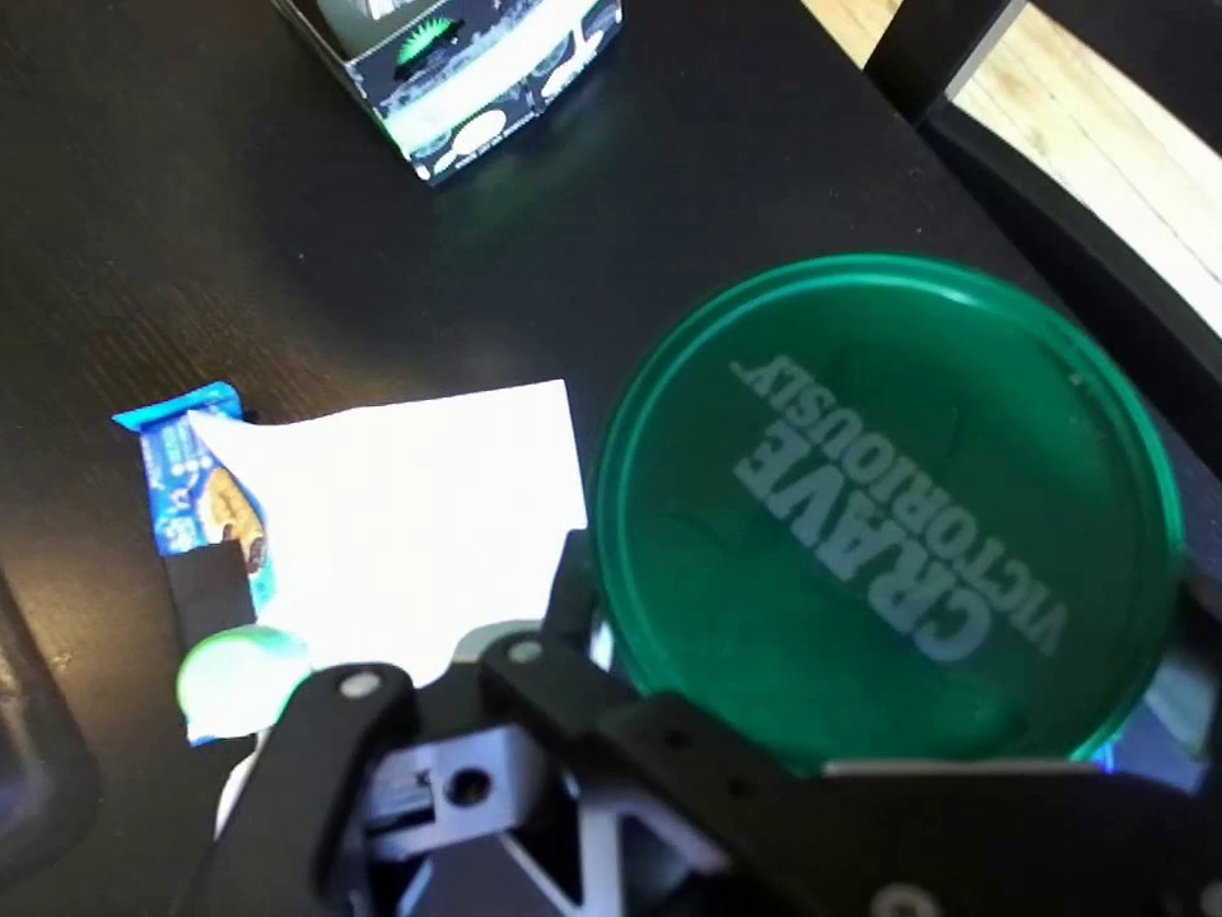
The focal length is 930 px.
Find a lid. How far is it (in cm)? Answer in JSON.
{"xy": [881, 497], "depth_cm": 14.3}
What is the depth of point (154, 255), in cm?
39.9
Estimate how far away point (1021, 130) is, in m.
1.28
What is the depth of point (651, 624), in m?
0.14
